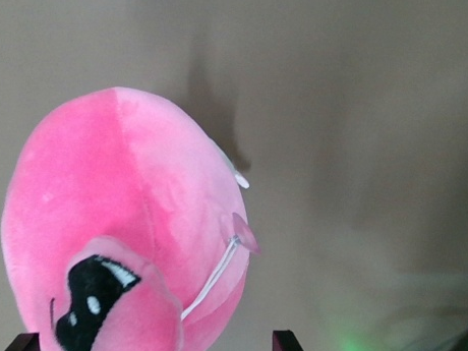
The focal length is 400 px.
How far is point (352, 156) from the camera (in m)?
0.629
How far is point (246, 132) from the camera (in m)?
0.601
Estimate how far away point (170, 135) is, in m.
0.201
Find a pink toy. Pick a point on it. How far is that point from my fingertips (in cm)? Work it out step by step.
Where the fingertips would meet: pixel (156, 338), depth ≈ 16.4 cm
Pink toy: pixel (81, 214), depth ≈ 18.7 cm
Ahead = object depth - fingertip depth = 18.7 - 16.4 = 2.3 cm
Right of the fingertips ≈ -3.7 cm
Down from the fingertips ≈ -5.1 cm
Total distance = sqrt(ahead^2 + right^2 + down^2) = sqrt(2.3^2 + (-3.7)^2 + (-5.1)^2) = 6.7 cm
